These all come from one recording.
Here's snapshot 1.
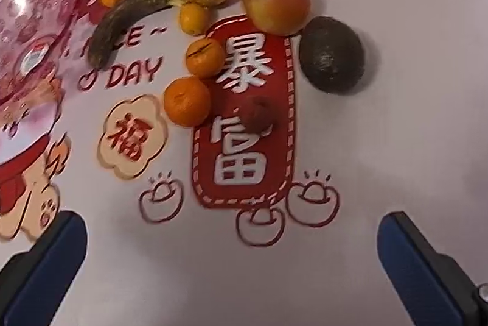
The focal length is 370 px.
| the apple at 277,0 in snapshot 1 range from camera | 33.0 cm |
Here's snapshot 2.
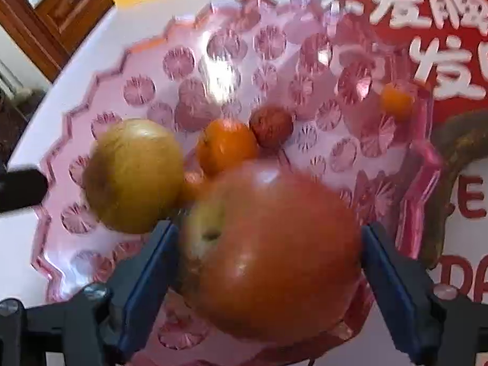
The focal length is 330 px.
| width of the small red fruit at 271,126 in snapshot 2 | 3.1 cm |
